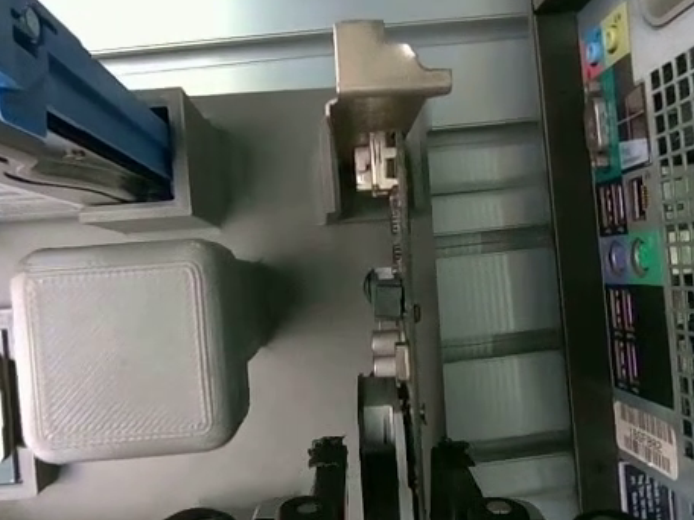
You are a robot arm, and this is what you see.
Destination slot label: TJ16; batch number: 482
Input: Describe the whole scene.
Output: A gripper at the bottom edge is by a circuit board with a metal bracket, seen edge-on above a grey surface. To the left are a rounded grey block and a blue object in a grey holder. On the right is a metal panel with colourful ports, a barcode label and a perforated grille.
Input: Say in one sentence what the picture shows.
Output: The picture shows a close view from a gripper of a circuit board with a metal bracket, with a panel of computer ports to the right and grey and blue objects to the left.
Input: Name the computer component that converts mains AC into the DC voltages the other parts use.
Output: The power supply unit
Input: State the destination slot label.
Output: TJ16
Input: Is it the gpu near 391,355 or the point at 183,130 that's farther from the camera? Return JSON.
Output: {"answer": "point at 183,130"}
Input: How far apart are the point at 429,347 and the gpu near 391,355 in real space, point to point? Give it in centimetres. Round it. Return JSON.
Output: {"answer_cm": 8}
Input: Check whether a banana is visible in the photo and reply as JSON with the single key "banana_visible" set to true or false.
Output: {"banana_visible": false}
